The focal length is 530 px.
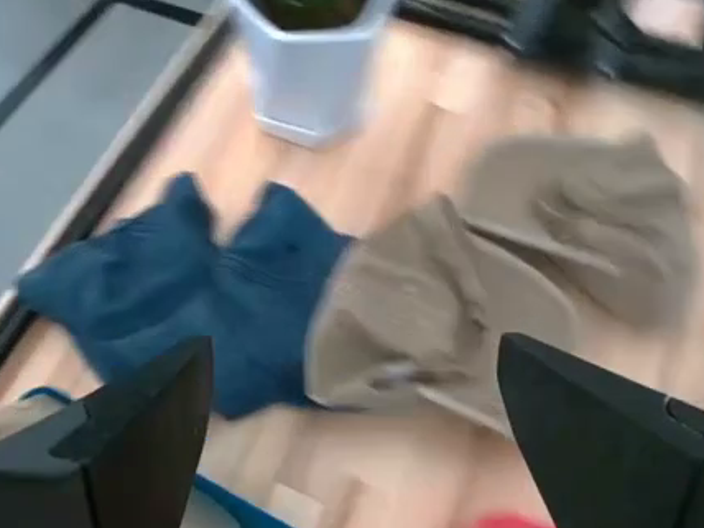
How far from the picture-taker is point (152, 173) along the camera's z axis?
53.2 centimetres

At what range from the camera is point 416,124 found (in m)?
0.59

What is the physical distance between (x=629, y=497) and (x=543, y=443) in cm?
2.0

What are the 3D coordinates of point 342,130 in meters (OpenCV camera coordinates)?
(-0.011, -0.140, 0.562)

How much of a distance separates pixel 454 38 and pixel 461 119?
12.7 centimetres

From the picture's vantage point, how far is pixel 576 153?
1.769 ft

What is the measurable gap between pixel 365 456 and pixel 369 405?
0.242 ft

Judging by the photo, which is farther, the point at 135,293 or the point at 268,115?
the point at 268,115

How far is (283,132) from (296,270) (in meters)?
0.18

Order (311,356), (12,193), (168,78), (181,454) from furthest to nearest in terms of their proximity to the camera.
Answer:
1. (12,193)
2. (168,78)
3. (311,356)
4. (181,454)

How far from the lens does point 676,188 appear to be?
1.732ft

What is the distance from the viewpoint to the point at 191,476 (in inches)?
3.61

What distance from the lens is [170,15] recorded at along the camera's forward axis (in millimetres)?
1873

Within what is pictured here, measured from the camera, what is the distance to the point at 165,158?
542 millimetres

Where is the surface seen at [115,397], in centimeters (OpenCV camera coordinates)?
(-3.4, 1.9, 7.3)

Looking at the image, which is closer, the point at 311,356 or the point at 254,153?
the point at 311,356

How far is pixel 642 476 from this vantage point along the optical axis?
0.232ft

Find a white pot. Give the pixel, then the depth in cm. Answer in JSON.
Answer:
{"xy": [308, 50], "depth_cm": 44.6}
